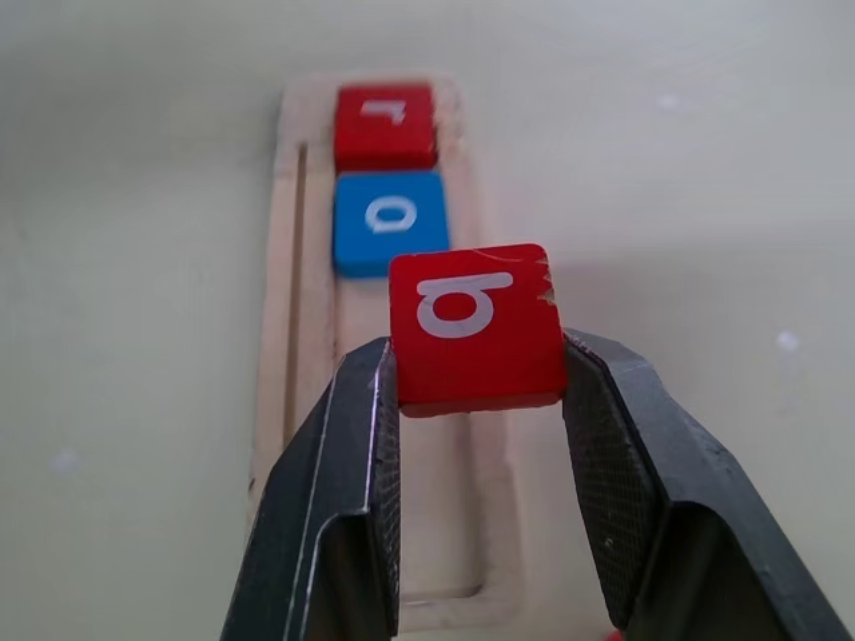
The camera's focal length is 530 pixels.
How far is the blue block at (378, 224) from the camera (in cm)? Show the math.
Actual span: about 3.2 cm
Edge pixels: (334, 227), (446, 221)
Span in pixels = sqrt((446 - 334)^2 + (227 - 221)^2) = 112 px
Depth = focal length * actual span / span in pixels = 530 * 3.2 / 112 = 15.1 cm
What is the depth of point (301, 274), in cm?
14.8
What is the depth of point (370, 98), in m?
0.177
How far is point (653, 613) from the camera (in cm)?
6.4
